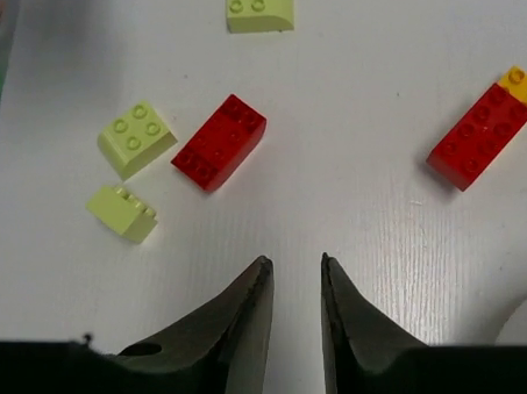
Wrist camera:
Prompt: If a robot correctly reported which side of the lime brick located at <137, 137> the red lego located at <230, 134> is on, what did it report, right or left?
Response: right

Prompt: If you traced a finger across the picture starting from its right side, would it hit the lime brick located at <137, 137> after the red lego located at <230, 134>?
Response: yes

